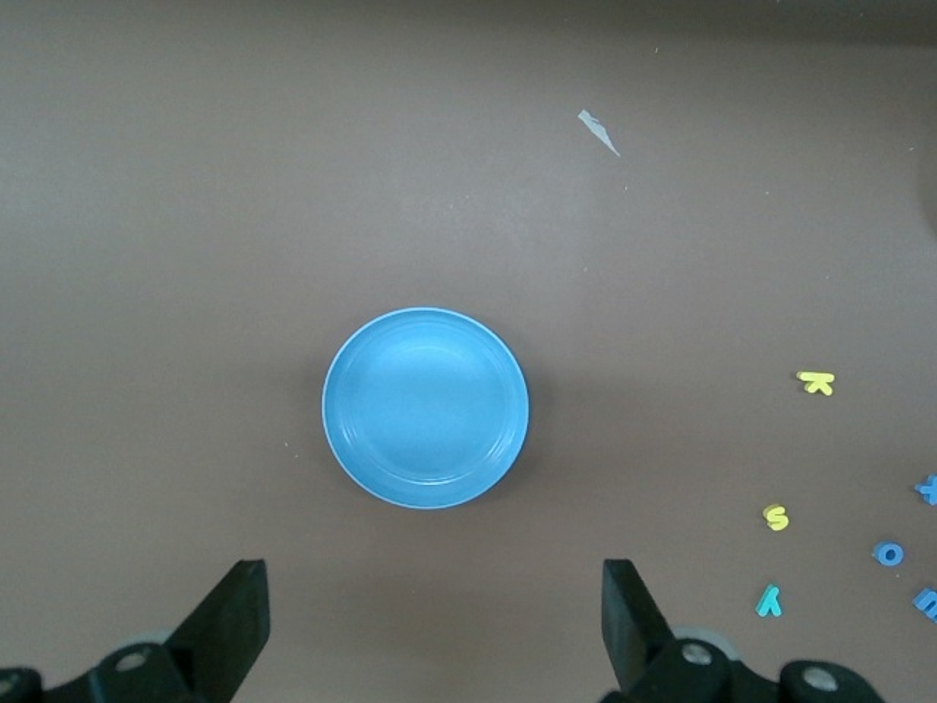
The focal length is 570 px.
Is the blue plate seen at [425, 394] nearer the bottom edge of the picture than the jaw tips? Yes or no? No
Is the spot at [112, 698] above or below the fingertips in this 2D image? Below
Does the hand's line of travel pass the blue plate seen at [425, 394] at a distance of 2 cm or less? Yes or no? No
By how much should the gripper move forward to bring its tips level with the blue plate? About 39.7 cm
